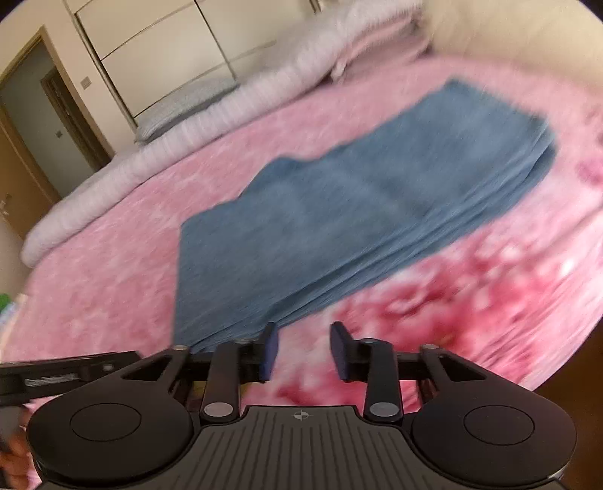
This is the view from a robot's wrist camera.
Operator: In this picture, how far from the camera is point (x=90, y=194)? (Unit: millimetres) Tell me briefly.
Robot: Point (x=90, y=194) appears at a camera distance of 783 mm.
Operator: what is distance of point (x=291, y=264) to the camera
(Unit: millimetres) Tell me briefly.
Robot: Point (x=291, y=264) has a depth from the camera of 255 mm.
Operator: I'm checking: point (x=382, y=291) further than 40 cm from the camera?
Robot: no
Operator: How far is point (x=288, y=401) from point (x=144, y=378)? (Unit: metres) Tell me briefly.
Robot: The estimated distance from point (x=144, y=378) to point (x=288, y=401) is 0.126 m.
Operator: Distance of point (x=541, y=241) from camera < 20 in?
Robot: yes
